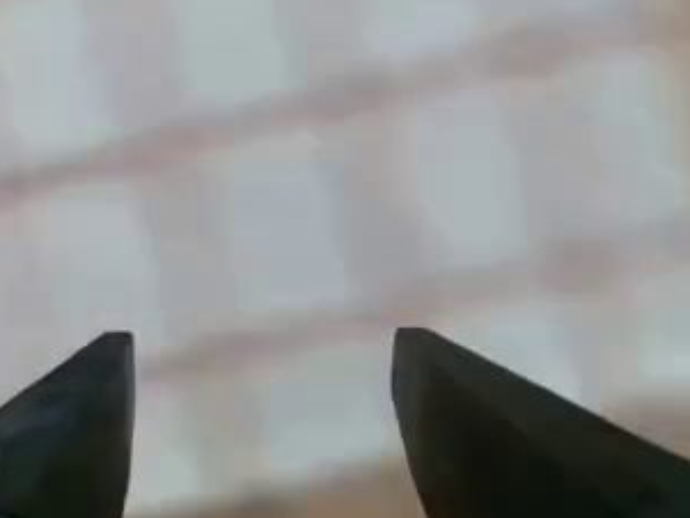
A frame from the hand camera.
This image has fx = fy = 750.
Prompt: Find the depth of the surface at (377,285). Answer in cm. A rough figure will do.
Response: 23 cm.

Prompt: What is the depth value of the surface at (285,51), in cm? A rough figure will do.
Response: 22 cm.

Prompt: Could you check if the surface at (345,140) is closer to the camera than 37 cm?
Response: Yes.

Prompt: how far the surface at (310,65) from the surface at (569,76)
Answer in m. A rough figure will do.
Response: 0.08 m.

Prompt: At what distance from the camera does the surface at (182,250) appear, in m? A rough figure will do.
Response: 0.22 m.

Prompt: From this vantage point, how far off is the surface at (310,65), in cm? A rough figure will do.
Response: 22 cm.

